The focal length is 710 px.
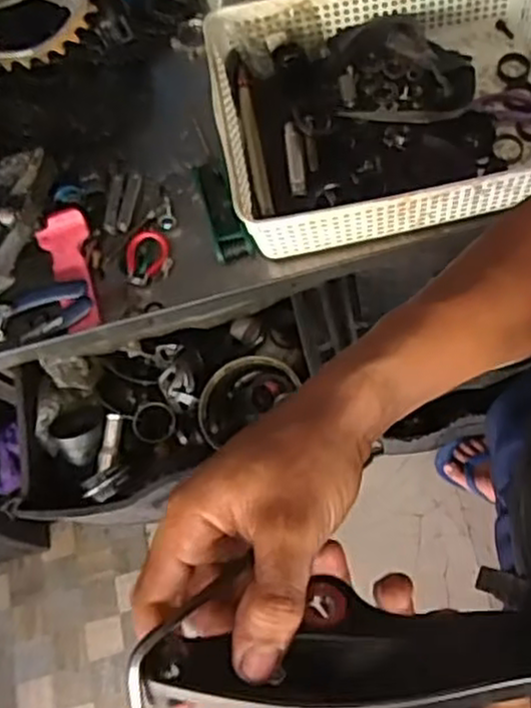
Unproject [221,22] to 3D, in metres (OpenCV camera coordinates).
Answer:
(-0.040, -0.322, 0.686)

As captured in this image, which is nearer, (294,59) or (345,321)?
(294,59)

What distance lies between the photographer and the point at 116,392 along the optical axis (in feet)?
2.597

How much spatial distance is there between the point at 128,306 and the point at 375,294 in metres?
0.274

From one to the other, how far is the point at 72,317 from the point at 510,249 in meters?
0.421

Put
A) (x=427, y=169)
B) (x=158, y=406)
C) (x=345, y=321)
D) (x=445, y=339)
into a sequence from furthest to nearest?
(x=345, y=321)
(x=158, y=406)
(x=427, y=169)
(x=445, y=339)

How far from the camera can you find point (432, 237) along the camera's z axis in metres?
0.651

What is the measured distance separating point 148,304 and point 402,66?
0.350 m

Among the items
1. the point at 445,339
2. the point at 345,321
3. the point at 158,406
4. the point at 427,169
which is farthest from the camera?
the point at 345,321

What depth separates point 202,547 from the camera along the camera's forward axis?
1.103ft

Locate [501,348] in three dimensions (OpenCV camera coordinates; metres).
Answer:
(0.136, -0.003, 0.395)

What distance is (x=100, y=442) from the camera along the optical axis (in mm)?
724

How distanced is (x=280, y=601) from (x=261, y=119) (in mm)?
524

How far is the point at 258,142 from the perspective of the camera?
2.275ft

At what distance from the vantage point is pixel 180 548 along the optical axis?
33.5cm

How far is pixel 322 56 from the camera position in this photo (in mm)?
724

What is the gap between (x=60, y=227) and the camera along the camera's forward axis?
0.704 m

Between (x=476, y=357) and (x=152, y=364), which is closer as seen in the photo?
(x=476, y=357)

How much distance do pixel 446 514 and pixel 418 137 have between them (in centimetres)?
90.7

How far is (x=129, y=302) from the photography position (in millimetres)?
688

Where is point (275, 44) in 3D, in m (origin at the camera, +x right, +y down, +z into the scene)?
(0.011, -0.313, 0.706)

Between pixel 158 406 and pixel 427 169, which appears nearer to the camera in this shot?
pixel 427 169

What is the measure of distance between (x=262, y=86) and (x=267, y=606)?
22.48 inches
